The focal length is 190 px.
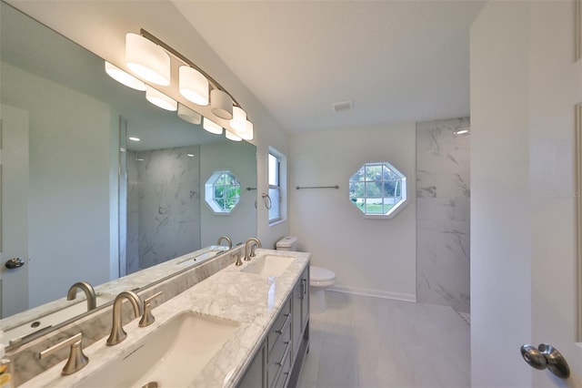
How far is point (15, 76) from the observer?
542 millimetres

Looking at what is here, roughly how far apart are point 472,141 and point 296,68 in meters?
1.31

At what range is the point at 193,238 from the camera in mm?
1251

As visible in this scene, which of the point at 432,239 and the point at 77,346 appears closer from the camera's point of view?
the point at 77,346

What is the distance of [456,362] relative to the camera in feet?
5.15

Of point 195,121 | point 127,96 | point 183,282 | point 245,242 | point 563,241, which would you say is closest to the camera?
point 563,241

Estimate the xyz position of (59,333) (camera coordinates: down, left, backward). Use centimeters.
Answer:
(42, 69, -57)

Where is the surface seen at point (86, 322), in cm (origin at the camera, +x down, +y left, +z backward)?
(43, 68, -63)

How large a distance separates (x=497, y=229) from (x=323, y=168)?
208 centimetres

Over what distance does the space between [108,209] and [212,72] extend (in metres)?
1.09

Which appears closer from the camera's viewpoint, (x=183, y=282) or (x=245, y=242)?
(x=183, y=282)

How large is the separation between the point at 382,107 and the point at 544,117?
6.02ft

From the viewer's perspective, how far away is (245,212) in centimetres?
177

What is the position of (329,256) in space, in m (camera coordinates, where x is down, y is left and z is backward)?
(0.93, -0.57, -2.83)

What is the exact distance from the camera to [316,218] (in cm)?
290

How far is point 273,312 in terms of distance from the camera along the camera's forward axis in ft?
2.70

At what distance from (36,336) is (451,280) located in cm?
336

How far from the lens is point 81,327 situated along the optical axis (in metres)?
0.61

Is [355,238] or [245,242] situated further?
[355,238]

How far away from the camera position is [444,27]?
1171 mm

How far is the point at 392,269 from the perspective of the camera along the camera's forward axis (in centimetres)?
259

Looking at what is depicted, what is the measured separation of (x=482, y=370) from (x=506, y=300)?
496 millimetres

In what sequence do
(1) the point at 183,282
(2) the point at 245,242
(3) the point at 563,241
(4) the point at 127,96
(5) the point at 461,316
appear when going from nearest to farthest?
(3) the point at 563,241 < (4) the point at 127,96 < (1) the point at 183,282 < (2) the point at 245,242 < (5) the point at 461,316
